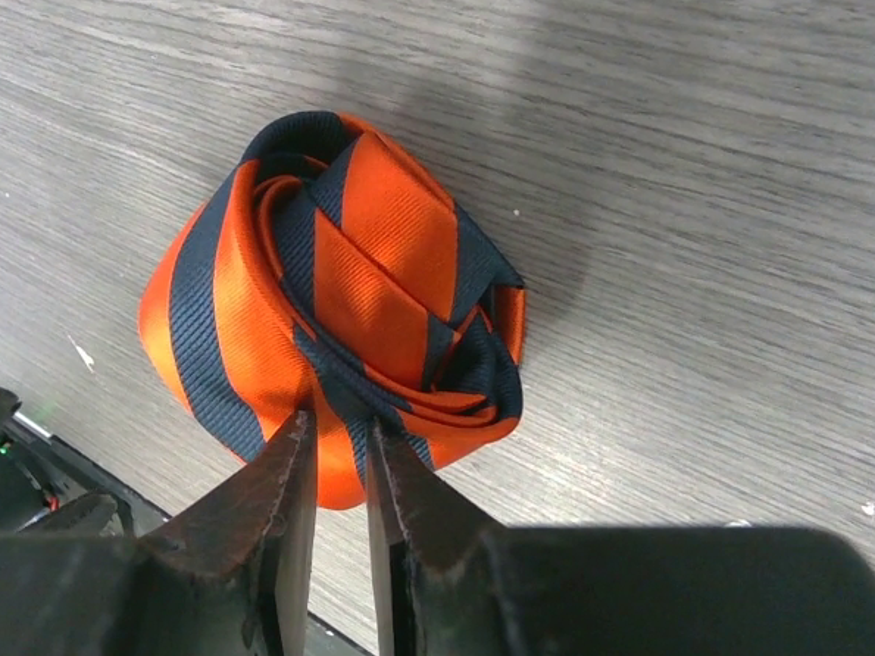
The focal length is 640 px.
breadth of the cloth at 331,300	7.8 centimeters
